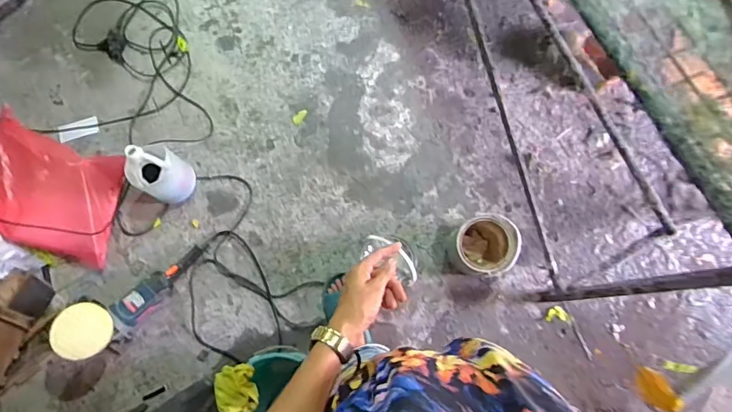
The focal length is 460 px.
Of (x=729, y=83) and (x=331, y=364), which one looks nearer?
(x=331, y=364)

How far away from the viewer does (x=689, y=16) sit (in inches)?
34.47

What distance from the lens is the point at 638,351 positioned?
4.964 ft

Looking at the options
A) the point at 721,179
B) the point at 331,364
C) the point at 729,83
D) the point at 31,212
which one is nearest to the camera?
the point at 331,364

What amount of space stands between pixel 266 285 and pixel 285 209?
10.17 inches

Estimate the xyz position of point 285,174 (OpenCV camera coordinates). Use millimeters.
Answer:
(-276, -109, 1577)

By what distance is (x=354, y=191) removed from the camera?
157.3 cm

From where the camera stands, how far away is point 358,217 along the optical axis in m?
1.54

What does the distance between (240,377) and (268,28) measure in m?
1.20

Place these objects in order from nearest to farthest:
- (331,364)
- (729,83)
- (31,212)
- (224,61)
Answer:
(331,364) < (729,83) < (31,212) < (224,61)

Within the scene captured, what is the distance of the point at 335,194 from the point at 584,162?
88.6 centimetres

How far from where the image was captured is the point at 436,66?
1.67 meters

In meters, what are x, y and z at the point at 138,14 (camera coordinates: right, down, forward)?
(-0.835, -0.703, 1.682)

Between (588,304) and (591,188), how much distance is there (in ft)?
1.30

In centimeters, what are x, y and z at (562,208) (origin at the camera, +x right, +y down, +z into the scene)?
(68.0, 0.7, 158.8)

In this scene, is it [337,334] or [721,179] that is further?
[721,179]

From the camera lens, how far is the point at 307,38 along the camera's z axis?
167.2 cm

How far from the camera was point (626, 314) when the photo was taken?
5.070 feet

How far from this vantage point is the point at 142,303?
141.1 centimetres

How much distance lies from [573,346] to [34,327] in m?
1.74

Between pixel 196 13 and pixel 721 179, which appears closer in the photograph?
pixel 721 179

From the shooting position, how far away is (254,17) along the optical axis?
1695 mm

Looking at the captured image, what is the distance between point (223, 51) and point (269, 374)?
1.14 meters
